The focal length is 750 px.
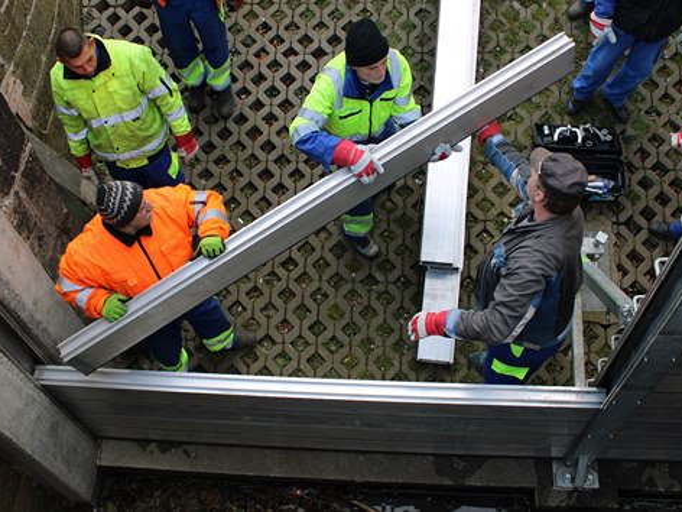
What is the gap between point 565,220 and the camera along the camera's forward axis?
3.55 metres

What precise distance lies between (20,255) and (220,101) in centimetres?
242

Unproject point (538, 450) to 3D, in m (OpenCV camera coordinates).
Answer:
(1.15, 1.13, 4.38)

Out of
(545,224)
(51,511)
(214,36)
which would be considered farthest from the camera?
(214,36)

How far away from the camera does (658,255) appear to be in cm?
525

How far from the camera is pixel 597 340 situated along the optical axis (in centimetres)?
504

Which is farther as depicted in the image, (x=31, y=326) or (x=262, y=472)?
(x=262, y=472)

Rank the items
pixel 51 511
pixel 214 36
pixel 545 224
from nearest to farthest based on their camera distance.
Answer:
pixel 545 224, pixel 51 511, pixel 214 36

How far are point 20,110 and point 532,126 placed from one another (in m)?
3.58

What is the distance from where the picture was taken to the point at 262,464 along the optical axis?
460cm

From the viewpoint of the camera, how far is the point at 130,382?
383cm

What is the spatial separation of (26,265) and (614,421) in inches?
122

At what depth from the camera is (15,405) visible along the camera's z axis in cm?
357

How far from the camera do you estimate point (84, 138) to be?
180 inches

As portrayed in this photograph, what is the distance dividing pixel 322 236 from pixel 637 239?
2.23 meters

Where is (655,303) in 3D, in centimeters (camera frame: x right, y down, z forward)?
(128, 19, 307)

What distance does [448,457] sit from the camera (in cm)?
458

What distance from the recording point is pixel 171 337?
4504 millimetres

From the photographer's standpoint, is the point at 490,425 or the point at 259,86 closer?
the point at 490,425

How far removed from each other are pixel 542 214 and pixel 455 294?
1.49m

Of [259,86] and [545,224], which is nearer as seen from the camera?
[545,224]

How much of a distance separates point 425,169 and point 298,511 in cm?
248

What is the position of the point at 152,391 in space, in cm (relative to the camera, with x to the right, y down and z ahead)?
(-97, 70, 385)
